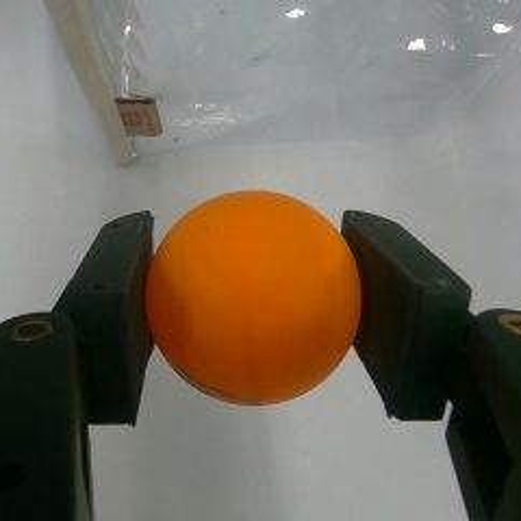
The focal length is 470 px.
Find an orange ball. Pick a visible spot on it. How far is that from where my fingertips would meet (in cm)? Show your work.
Where the fingertips would meet: at (251, 287), depth ≈ 11.2 cm
Orange ball: at (255, 291), depth ≈ 8.4 cm
Ahead = object depth − fingertip depth = 8.4 − 11.2 = -2.8 cm
Right of the fingertips ≈ -0.2 cm
Down from the fingertips ≈ -0.1 cm
Total distance = √(ahead² + right² + down²) = √((-2.8)² + (-0.2)² + (-0.1)²) = 2.8 cm
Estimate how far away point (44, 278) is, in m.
0.26
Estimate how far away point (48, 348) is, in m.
0.07
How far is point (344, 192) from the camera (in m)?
0.24
